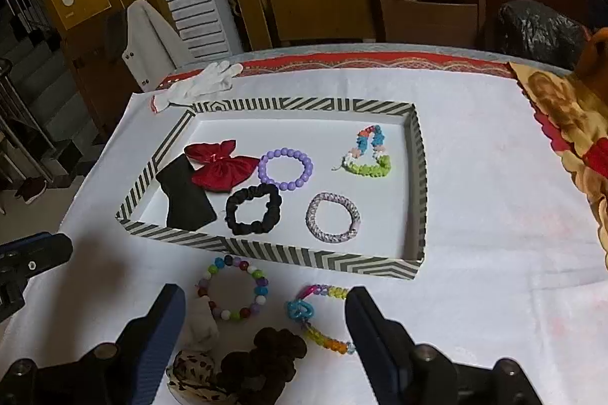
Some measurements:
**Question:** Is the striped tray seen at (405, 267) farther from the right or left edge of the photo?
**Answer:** left

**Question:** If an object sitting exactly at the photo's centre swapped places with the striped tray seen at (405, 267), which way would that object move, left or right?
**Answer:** right

